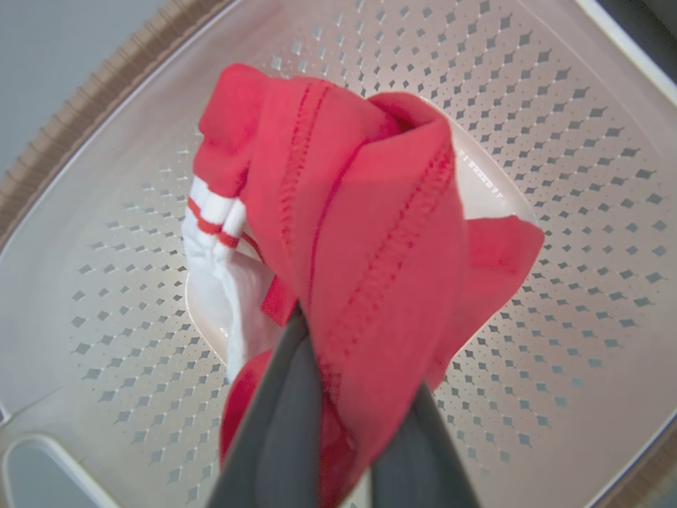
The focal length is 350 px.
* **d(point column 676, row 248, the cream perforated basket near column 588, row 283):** 6cm
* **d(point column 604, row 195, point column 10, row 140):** 46cm
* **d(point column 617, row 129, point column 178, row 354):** 27cm
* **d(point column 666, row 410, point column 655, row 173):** 11cm
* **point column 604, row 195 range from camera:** 20cm
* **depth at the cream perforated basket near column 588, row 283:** 22cm
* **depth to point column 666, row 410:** 14cm
